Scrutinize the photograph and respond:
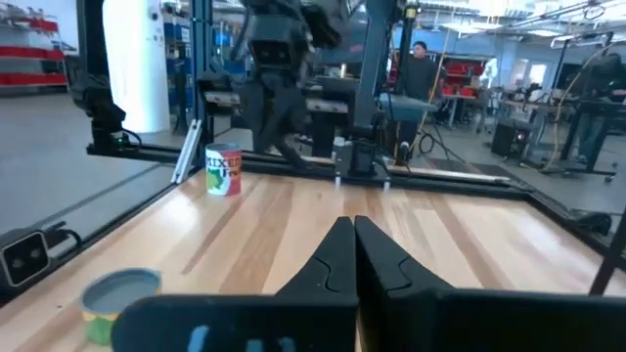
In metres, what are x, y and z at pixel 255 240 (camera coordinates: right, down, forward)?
(-0.087, 0.092, 0.459)

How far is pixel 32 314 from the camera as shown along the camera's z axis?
0.982ft

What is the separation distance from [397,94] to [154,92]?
3239 millimetres

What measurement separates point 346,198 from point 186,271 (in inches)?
13.54

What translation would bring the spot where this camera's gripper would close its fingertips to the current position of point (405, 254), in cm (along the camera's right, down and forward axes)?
(1.1, 0.0, -3.4)

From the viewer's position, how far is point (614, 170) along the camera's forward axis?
3.68 m

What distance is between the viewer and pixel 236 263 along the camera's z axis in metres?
0.40

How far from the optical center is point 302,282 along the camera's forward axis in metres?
0.06

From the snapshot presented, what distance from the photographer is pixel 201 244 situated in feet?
1.44

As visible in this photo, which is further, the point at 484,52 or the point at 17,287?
the point at 484,52

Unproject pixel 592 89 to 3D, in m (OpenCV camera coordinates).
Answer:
(3.331, -1.054, 3.740)

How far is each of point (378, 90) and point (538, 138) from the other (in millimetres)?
4325

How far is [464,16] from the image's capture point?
4.03 m

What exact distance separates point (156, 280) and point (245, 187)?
1.163 feet

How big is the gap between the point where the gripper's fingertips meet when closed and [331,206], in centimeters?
48.5

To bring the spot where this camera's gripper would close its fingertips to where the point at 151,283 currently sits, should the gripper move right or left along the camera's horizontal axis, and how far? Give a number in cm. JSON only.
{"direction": "left", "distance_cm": 17.5}

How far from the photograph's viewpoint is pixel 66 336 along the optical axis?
0.28 metres

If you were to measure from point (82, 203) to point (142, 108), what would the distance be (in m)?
1.96

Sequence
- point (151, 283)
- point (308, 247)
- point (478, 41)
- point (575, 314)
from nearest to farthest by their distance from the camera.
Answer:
1. point (575, 314)
2. point (151, 283)
3. point (308, 247)
4. point (478, 41)

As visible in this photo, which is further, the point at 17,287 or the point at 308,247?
the point at 308,247

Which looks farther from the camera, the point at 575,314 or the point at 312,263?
the point at 312,263

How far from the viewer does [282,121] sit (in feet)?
1.16

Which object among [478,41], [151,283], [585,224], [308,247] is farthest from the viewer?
[478,41]

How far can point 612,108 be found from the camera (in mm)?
3654

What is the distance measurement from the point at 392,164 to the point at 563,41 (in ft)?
14.61

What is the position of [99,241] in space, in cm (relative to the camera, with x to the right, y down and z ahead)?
(-29.6, 8.8, 42.7)

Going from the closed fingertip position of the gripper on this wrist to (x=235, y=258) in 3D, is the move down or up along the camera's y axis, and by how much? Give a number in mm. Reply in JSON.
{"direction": "down", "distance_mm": 89}
